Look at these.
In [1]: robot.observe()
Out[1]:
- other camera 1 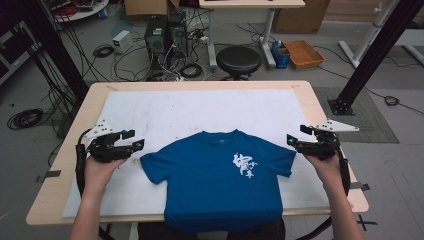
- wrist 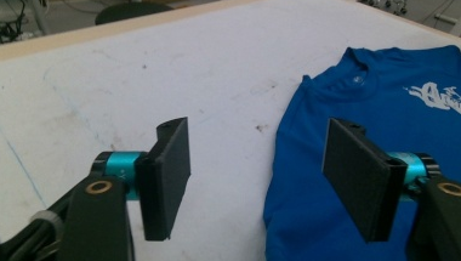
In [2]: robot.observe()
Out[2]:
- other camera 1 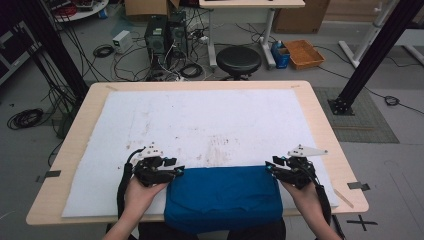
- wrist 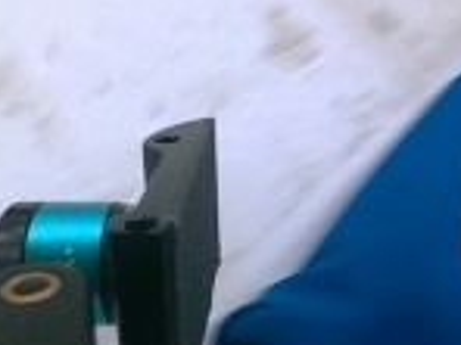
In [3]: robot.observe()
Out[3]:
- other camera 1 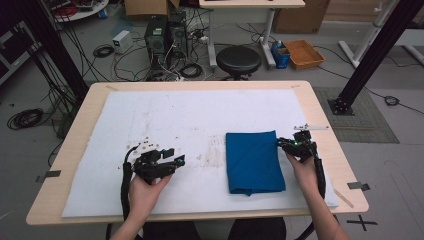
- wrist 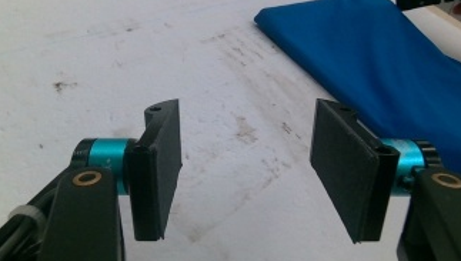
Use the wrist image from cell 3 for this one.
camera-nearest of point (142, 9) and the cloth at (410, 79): point (142, 9)
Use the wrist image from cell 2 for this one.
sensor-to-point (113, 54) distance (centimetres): 17.3
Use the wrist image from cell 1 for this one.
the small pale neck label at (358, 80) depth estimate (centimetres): 32.7
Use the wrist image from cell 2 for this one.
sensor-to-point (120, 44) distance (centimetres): 17.5
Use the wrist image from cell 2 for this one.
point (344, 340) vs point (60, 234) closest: point (60, 234)
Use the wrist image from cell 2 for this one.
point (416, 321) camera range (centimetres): 13.5
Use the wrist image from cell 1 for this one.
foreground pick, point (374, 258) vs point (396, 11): point (374, 258)
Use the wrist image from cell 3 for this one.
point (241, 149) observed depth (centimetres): 19.1
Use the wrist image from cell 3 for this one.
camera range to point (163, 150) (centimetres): 8.5
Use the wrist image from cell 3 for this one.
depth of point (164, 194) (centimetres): 8.6
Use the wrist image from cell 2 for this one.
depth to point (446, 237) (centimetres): 15.1
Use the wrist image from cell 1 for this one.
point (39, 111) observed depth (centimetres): 23.7
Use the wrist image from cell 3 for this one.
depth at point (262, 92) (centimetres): 23.0
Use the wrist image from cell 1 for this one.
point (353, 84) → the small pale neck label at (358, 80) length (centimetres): 1.4
